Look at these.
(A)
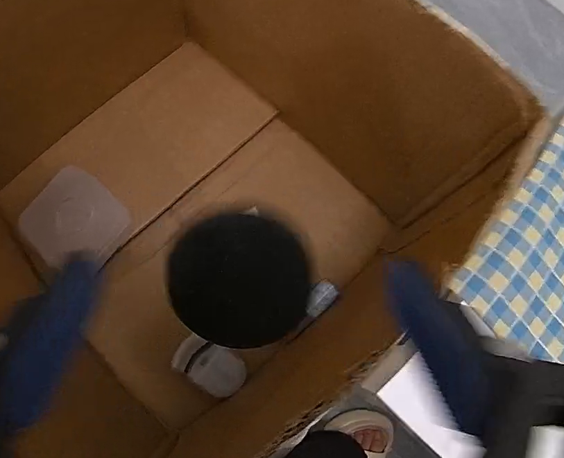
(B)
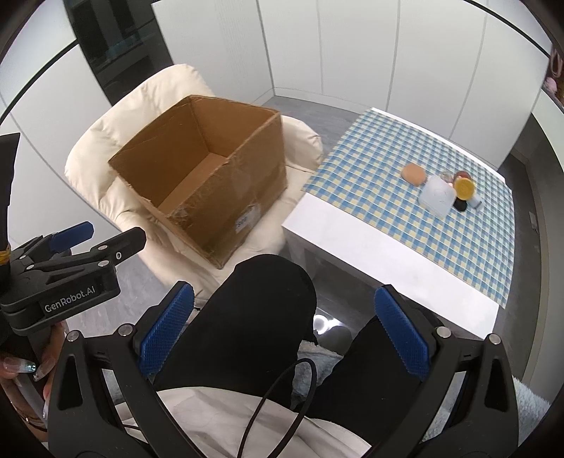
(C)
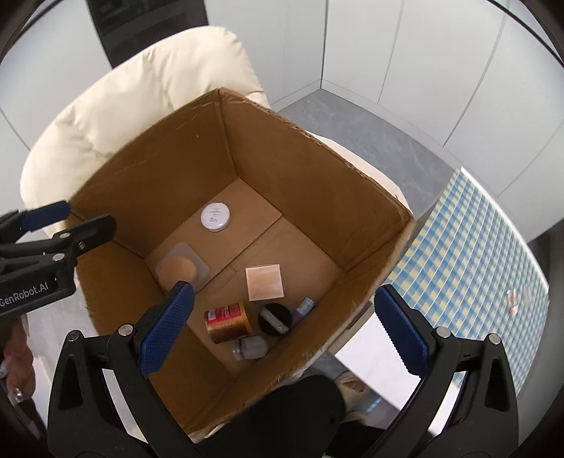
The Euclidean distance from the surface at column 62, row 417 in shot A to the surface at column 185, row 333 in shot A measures 14.8cm.
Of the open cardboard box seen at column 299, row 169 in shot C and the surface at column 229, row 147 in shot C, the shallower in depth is the open cardboard box seen at column 299, row 169 in shot C.
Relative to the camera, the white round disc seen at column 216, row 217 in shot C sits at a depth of 38.5cm.
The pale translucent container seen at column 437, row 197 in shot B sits 39.4cm from the camera.
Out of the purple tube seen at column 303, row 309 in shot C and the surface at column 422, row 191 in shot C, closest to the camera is the purple tube seen at column 303, row 309 in shot C.
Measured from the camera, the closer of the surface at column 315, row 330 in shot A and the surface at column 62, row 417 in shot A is the surface at column 62, row 417 in shot A.
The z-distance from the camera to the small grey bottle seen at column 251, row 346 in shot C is 29.5cm.
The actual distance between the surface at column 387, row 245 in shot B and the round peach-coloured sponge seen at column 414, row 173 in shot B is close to 20.6cm.
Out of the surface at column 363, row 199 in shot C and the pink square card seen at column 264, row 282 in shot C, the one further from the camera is the pink square card seen at column 264, row 282 in shot C.
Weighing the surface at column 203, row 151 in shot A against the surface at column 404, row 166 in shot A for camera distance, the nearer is the surface at column 404, row 166 in shot A.
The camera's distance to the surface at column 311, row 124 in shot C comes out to 111.9cm.
